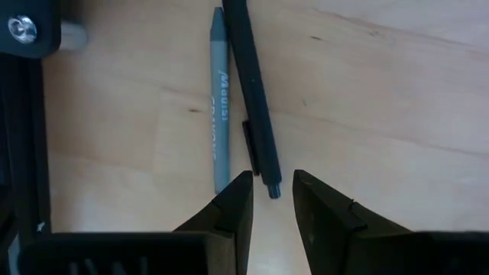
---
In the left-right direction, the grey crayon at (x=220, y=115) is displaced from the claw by 0.9 inches to the left.
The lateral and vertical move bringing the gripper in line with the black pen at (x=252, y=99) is 0.3 inches to the left and 1.3 inches up.
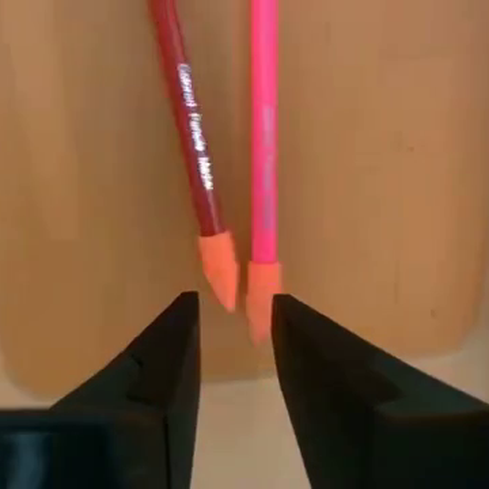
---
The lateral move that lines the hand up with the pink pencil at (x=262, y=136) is 0.4 inches to the right.
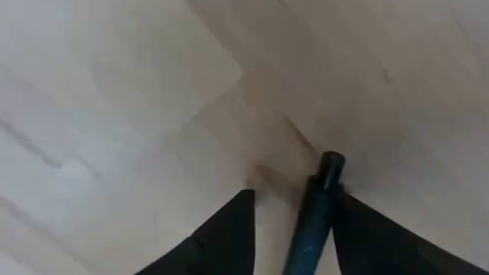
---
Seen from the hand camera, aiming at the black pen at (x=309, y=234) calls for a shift down.
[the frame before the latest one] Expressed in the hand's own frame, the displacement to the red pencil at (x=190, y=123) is 0.4 inches to the left, 1.7 inches up and 1.5 inches forward.
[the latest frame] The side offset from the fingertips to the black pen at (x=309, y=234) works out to 0.2 inches to the right.
